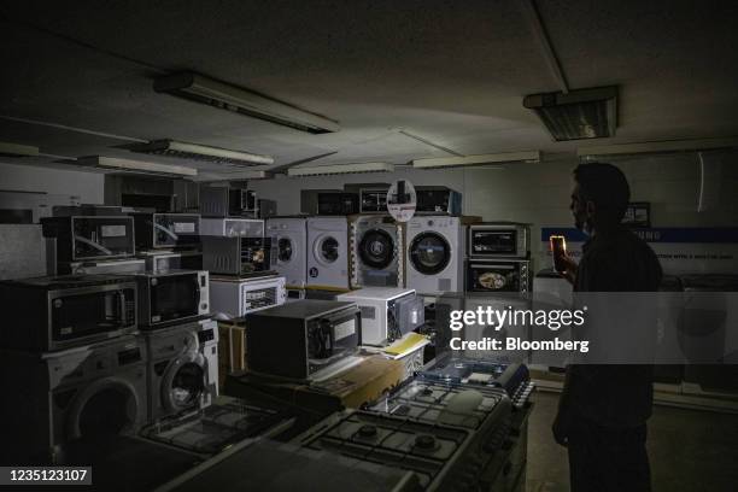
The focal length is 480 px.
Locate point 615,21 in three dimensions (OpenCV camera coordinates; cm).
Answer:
(101, -92, 196)

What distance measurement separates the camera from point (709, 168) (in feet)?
17.4

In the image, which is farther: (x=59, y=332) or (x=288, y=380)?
(x=59, y=332)

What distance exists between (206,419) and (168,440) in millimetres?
245

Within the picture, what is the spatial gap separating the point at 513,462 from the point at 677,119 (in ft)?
10.7

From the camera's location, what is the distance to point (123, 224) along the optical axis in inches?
176

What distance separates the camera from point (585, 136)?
13.7 feet

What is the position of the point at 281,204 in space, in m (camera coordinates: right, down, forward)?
(-1.48, -0.71, 8.12)

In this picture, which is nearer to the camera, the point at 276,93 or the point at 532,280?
the point at 276,93

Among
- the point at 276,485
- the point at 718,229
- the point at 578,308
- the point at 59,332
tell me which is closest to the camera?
the point at 276,485

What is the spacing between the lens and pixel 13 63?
248 cm

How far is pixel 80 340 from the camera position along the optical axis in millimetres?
3172

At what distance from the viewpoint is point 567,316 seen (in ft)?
18.1

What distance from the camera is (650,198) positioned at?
5.59m

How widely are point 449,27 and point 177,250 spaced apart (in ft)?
13.8

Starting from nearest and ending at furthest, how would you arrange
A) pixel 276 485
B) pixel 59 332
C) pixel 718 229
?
1. pixel 276 485
2. pixel 59 332
3. pixel 718 229

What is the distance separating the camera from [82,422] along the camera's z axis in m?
3.20

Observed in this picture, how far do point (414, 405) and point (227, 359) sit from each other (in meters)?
3.10

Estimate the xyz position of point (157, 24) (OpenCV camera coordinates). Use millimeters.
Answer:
(-887, -928, 2010)

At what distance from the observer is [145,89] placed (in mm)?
2969

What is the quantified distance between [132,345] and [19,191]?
478 cm

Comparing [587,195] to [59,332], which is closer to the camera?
[587,195]

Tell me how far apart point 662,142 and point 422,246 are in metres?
2.73
